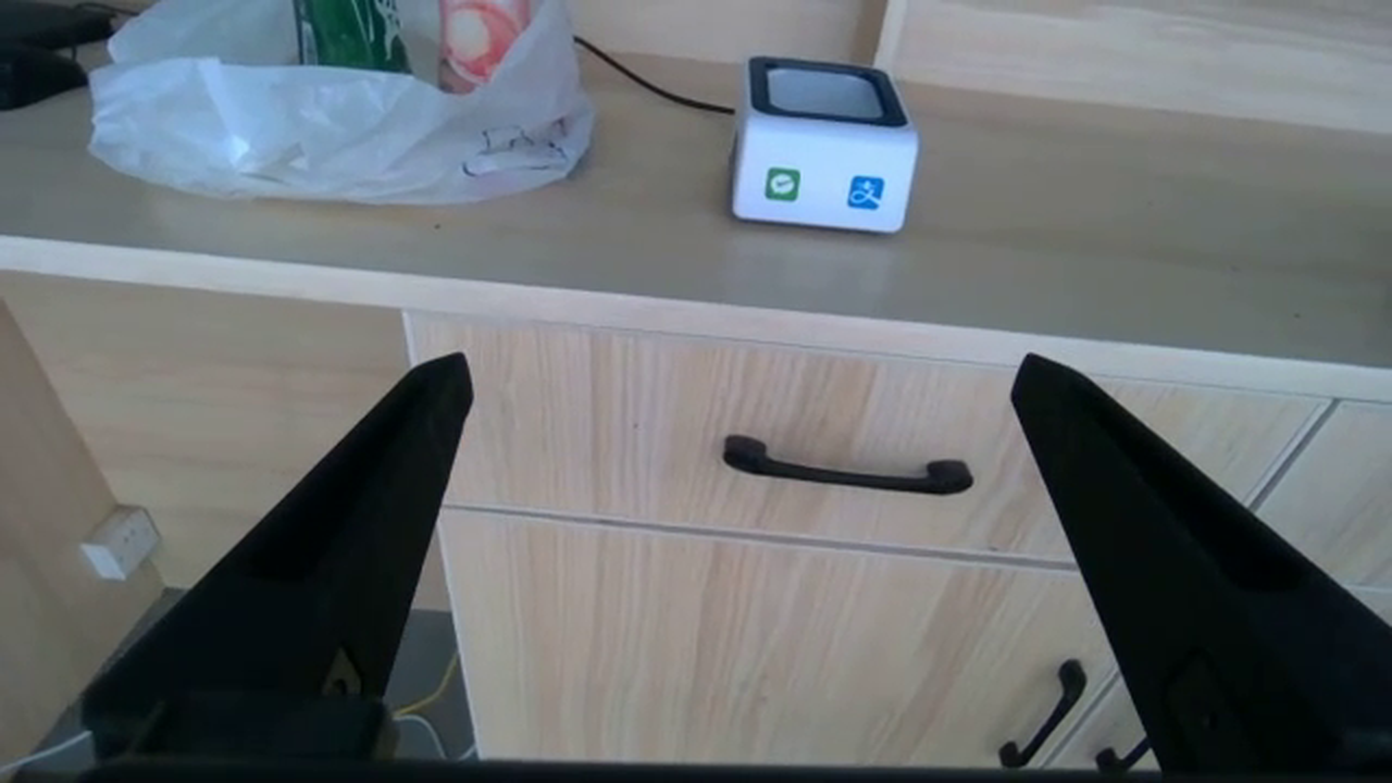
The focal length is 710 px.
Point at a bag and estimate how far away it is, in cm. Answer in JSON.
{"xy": [229, 122], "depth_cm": 28.2}
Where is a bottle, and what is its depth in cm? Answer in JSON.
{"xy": [490, 35], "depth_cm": 41.4}
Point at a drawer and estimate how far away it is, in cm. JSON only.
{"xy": [612, 409], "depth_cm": 35.8}
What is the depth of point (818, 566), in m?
0.426
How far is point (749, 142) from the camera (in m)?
0.364
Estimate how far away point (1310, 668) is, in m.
0.069
